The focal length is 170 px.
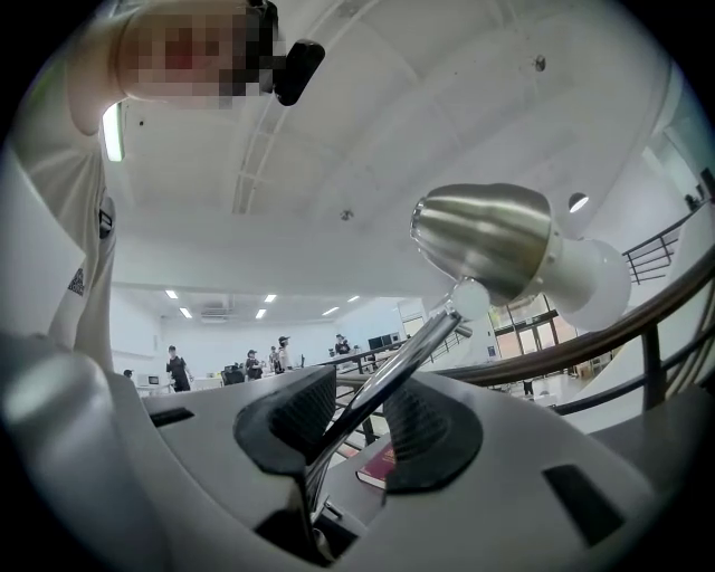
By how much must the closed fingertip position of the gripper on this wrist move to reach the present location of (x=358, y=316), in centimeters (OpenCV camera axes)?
(-6.8, 113.8, 585.3)

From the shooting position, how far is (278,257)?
259.0 cm

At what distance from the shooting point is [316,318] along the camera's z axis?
6015 mm

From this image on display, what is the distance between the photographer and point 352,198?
2936 millimetres

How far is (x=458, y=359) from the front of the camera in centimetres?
558.0

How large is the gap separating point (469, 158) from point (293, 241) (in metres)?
3.572

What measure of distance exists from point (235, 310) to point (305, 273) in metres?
4.135

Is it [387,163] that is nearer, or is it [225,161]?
[225,161]

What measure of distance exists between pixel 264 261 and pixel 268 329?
12.971 ft

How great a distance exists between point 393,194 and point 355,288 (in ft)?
6.661

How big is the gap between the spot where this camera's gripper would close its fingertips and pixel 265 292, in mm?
2631

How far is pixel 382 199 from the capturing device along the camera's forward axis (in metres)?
3.094

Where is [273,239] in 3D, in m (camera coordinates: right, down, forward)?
(-1.445, -0.729, 2.582)

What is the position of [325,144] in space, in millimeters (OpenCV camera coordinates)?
(-474, -1910, 1917)

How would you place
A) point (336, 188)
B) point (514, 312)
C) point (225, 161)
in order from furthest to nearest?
1. point (514, 312)
2. point (336, 188)
3. point (225, 161)

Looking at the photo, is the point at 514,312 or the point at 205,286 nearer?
the point at 205,286

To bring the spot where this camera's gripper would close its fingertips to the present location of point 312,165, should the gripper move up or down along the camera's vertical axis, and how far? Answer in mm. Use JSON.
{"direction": "up", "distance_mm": 1803}

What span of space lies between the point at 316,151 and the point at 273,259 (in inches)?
69.08

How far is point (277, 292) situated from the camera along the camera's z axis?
96.44 inches

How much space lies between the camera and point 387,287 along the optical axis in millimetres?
4114

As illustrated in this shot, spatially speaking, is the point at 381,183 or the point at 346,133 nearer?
the point at 346,133

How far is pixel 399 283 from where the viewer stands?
4.453 m

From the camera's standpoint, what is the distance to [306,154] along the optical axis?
1.984 metres

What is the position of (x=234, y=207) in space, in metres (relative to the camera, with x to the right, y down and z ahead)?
(-1.958, -1.185, 2.137)

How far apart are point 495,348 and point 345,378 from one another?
819.8cm

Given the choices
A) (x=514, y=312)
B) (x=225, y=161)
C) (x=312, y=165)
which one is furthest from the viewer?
(x=514, y=312)

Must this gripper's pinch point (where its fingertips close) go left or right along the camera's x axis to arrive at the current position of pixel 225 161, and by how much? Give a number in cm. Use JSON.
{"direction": "left", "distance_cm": 169.1}
